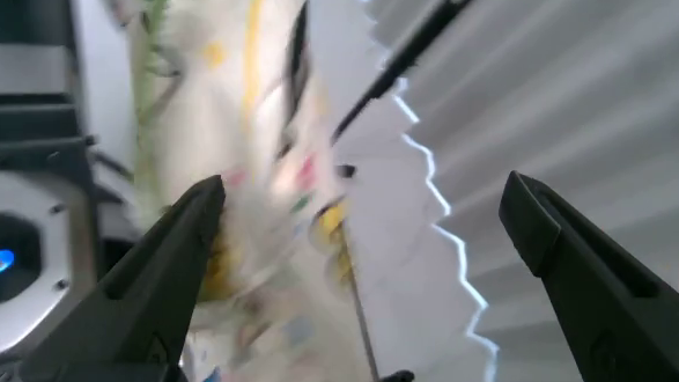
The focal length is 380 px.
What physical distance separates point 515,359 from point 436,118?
92.4 centimetres

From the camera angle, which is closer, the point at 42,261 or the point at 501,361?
the point at 42,261

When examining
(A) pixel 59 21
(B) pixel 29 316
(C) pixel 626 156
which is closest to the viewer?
(B) pixel 29 316

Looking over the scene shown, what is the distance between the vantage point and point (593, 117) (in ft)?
3.43

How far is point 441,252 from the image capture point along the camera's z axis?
1.42m

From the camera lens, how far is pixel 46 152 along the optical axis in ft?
1.04

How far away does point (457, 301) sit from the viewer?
1.35 metres

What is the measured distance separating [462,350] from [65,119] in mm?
1317

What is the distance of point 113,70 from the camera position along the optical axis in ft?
3.64

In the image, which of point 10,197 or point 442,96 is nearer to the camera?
point 10,197

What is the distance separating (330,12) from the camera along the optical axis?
1707 millimetres

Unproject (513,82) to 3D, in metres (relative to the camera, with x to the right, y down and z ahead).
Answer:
(0.582, -0.364, 1.255)

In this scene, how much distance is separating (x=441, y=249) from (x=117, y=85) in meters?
1.22

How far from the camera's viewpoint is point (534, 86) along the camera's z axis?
1.19 meters

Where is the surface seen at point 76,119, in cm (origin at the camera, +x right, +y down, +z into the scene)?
(-23.7, -6.4, 33.1)

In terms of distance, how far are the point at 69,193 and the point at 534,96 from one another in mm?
1265

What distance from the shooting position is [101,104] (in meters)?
1.05

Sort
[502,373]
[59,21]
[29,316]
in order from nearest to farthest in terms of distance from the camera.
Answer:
[29,316] < [59,21] < [502,373]

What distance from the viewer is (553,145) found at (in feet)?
3.76

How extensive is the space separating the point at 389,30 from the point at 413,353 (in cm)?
135.2

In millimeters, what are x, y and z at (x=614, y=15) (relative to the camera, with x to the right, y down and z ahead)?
(731, -466, 989)

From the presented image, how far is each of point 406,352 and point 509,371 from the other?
1.257 ft

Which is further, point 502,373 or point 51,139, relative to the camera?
point 502,373
